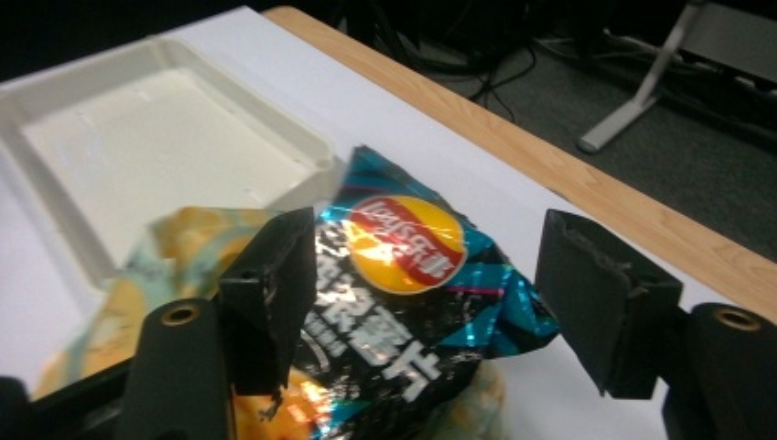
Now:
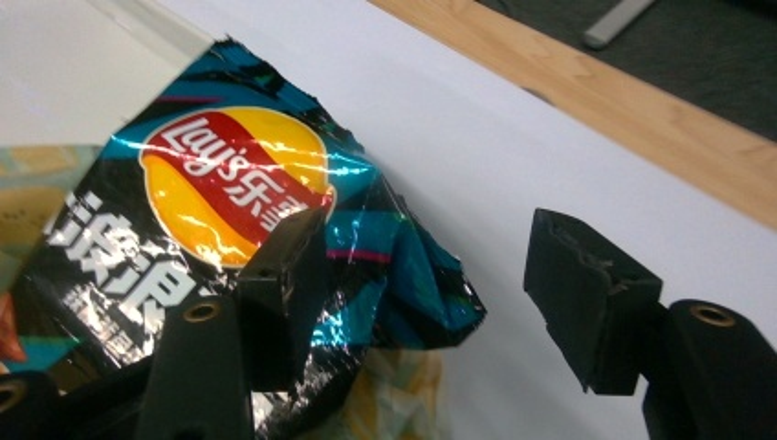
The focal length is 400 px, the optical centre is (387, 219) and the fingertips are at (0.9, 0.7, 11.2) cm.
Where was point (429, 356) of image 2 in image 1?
[498, 378]
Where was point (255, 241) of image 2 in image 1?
[417, 278]
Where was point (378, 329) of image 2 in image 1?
[488, 340]
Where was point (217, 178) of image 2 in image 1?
[394, 238]
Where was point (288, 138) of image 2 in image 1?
[435, 217]
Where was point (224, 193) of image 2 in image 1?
[399, 248]
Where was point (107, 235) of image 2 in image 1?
[335, 282]
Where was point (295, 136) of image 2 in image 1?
[439, 216]
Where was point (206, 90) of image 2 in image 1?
[369, 182]
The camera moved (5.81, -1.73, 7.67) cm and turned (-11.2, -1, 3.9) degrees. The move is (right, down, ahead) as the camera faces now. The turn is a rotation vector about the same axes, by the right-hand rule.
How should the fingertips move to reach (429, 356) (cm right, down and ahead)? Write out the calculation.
Match in image 1: (498, 378)
Lens distortion: small
Without the rotation = (498, 378) rotated by (11.2, 1, -3.9) degrees = (507, 286)
Shift in x = 507 - 429 = 78 px
Pixels from centre = 507 - 387 = 120 px
Depth = (focal length · move right - pixels from centre · move ahead) / shift = (400 · 5.81 - 120 · 7.67) / 78 = (2324 - 920.4) / 78 = 1403.6 / 78 = 18.0 cm
Right of the camera = (x - centre x) · depth / focal length = (429 - 387) · 18.0 / 400 = 1.9 cm
Down from the camera = (y - centre y) · depth / focal length = (356 - 219) · 18.0 / 400 = 6.2 cm
Offset = (right, down, depth) - fingertips = (1.9, 6.2, 18.0) - (0.9, 0.7, 11.2) = (1.0, 5.5, 6.8) cm
If I closed now, would that point be between the fingertips? no
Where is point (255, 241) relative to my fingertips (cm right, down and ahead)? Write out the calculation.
Match in image 1: (417, 278)
Lens distortion: small
Without the rotation = (417, 278) rotated by (11.2, 1, -3.9) degrees = (425, 197)
Shift in x = 425 - 255 = 170 px
Pixels from centre = 425 - 387 = 38 px
Depth = (focal length · move right - pixels from centre · move ahead) / shift = (400 · 5.81 - 38 · 7.67) / 170 = (2324 - 291.46) / 170 = 2032.54 / 170 = 12.0 cm
Right of the camera = (x - centre x) · depth / focal length = (255 - 387) · 12.0 / 400 = -4.0 cm
Down from the camera = (y - centre y) · depth / focal length = (241 - 219) · 12.0 / 400 = 0.7 cm
Offset = (right, down, depth) - fingertips = (-4.0, 0.7, 12.0) - (0.9, 0.7, 11.2) = (-4.9, 0.0, 0.8) cm
If I closed now, would that point be between the fingertips? maybe
